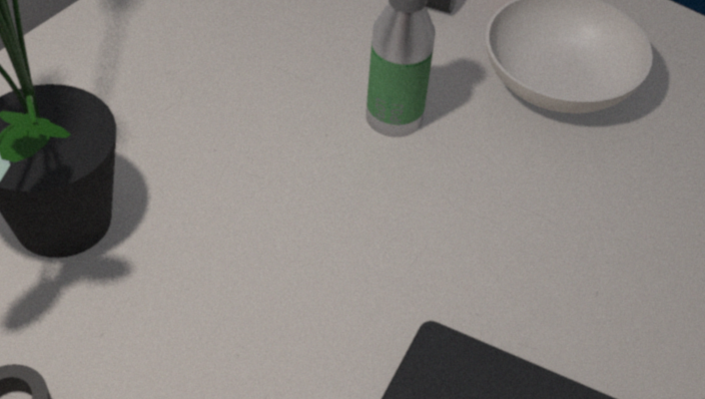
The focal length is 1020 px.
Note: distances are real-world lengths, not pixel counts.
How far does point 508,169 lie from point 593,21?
19.2cm

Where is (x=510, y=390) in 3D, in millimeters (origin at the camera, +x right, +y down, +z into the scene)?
(109, 132, 703)

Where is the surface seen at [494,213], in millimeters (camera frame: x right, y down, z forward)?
(115, 12, 822)

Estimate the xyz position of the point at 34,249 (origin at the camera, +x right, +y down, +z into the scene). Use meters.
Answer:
(-0.240, 0.038, 0.767)

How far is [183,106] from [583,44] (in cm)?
37.4

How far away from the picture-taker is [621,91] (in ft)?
2.95

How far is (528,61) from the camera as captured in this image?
938mm

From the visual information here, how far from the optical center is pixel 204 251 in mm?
783

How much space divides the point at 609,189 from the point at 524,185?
0.232ft

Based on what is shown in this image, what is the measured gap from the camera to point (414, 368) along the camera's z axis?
71.1 centimetres

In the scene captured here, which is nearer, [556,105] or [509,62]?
[556,105]

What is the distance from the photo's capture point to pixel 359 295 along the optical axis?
2.504 ft

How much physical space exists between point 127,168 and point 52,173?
0.447 feet

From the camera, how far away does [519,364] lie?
0.72m

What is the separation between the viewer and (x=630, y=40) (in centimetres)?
92.6

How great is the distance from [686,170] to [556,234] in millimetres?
142

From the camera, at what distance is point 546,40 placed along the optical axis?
0.95 metres

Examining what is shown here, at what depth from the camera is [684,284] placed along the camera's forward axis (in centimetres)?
78.5

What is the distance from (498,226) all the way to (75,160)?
1.086ft
